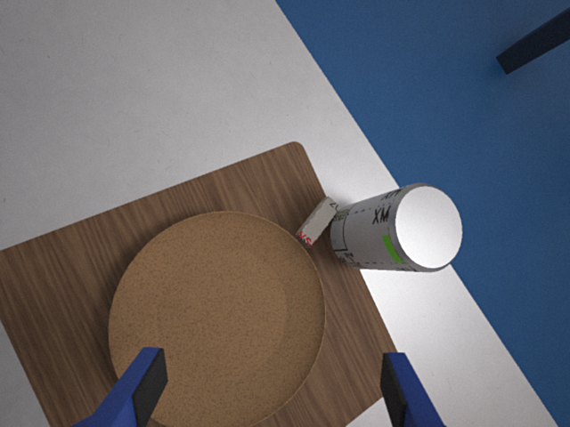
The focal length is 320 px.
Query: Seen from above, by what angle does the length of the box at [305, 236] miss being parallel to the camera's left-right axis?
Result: 51 degrees
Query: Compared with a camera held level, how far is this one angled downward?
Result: 70 degrees
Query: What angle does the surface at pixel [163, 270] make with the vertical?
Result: 68 degrees
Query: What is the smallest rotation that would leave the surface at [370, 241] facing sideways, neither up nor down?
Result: 0 degrees
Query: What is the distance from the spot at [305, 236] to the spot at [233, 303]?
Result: 4 inches
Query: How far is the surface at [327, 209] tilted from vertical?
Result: 89 degrees
